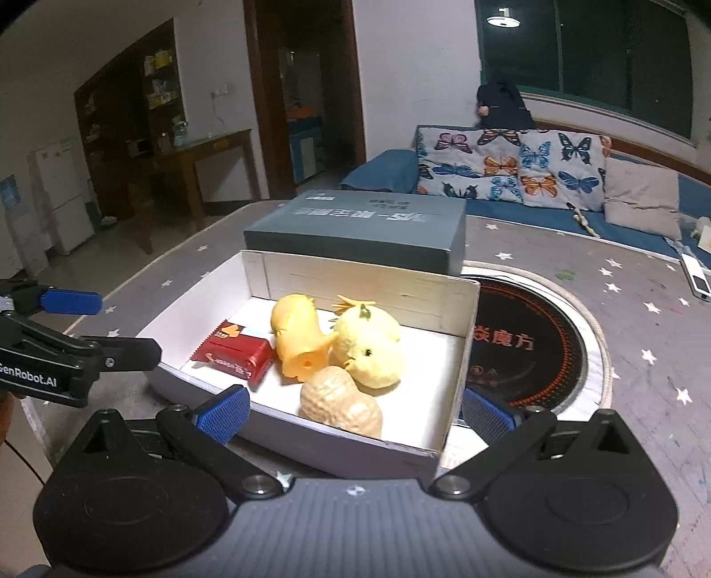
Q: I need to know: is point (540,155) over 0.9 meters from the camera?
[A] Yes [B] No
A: [A] Yes
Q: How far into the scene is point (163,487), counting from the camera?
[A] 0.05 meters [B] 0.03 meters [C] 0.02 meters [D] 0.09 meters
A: [A] 0.05 meters
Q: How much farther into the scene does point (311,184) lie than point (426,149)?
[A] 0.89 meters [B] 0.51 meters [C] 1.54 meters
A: [C] 1.54 meters
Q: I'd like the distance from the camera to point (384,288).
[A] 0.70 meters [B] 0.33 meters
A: [B] 0.33 meters
